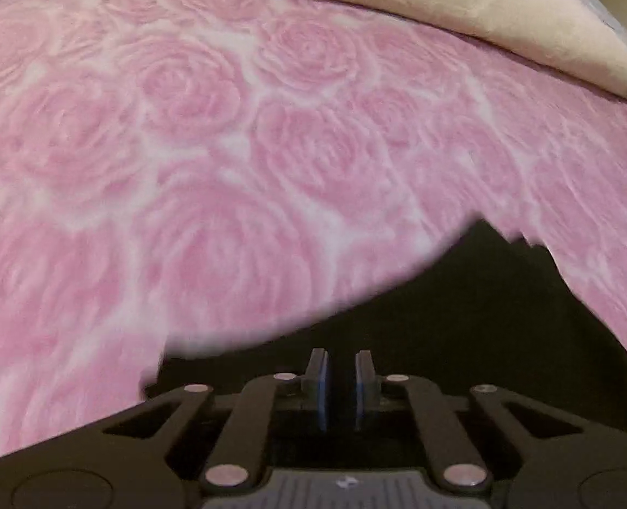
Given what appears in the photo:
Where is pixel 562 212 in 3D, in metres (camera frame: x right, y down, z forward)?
(0.290, -0.051, 0.405)

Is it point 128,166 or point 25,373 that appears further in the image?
point 128,166

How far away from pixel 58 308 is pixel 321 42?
354mm

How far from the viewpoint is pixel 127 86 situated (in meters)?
0.283

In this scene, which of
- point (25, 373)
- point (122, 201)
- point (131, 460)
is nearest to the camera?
point (131, 460)

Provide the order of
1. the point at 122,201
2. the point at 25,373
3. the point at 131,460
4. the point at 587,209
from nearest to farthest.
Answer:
the point at 131,460 < the point at 25,373 < the point at 122,201 < the point at 587,209

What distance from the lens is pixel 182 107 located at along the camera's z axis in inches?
11.52

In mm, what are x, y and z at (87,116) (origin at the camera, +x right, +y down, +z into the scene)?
(-175, -105, 260)

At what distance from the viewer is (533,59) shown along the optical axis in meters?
0.565

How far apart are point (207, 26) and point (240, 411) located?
38.0 cm

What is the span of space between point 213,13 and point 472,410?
1.377ft

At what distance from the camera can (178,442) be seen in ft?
0.228

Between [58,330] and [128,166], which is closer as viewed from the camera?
[58,330]

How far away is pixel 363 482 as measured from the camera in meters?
0.059

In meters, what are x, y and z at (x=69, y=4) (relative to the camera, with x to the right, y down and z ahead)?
(-0.261, -0.260, 0.301)

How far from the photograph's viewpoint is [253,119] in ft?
1.021

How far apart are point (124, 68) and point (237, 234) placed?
18.6cm

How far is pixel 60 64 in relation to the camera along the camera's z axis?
0.270 m

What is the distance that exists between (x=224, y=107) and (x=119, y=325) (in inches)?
7.47

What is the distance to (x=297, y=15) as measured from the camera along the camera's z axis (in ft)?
1.306

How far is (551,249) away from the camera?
1.204ft

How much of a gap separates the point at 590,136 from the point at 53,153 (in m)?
0.731

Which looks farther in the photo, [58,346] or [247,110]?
[247,110]
